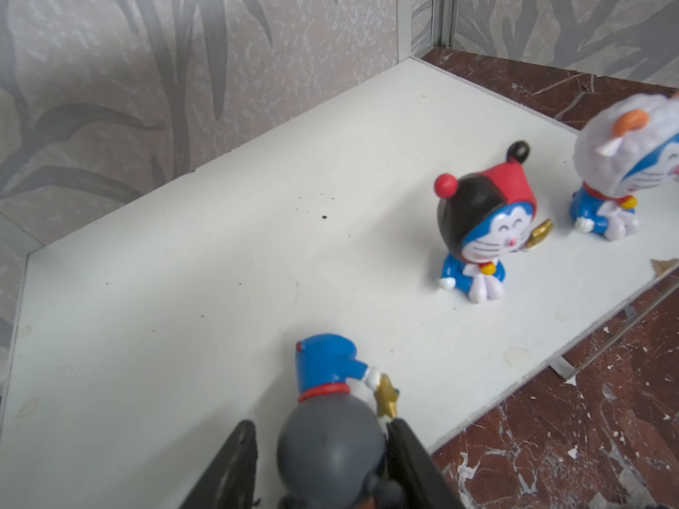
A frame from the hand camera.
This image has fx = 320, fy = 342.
Prompt: If the white-headed figurine at 635,162 and the grey-headed figurine at 331,445 traded places, would the grey-headed figurine at 331,445 then be on the left or right of the white-headed figurine at 635,162 in the photo?
Options: right | left
Response: right

Prompt: Trimming the picture strip by strip from its top, does the grey-headed figurine at 331,445 survive longer than the white-headed figurine at 635,162?
Options: no | yes
Response: yes

Prompt: If the image is covered over from the bottom upward, is the grey-headed figurine at 331,445 hidden before the white-headed figurine at 635,162?
Options: yes | no
Response: yes

Prompt: Which is nearer the left edge of the frame, the grey-headed figurine at 331,445 or the red-and-black-headed figurine at 478,226?
Options: the red-and-black-headed figurine | the grey-headed figurine
Response: the grey-headed figurine

Prompt: Should a hand pushing the red-and-black-headed figurine at 478,226 toward the gripper rest on its left side, camera's view?
Options: yes | no
Response: no

